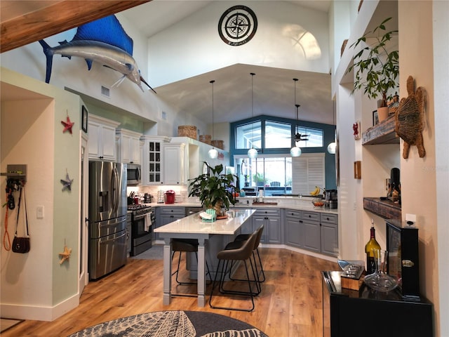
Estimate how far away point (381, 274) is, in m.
1.552
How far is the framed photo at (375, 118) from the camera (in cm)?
258.2
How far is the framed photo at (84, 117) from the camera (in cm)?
352.0
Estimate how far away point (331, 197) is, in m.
5.428
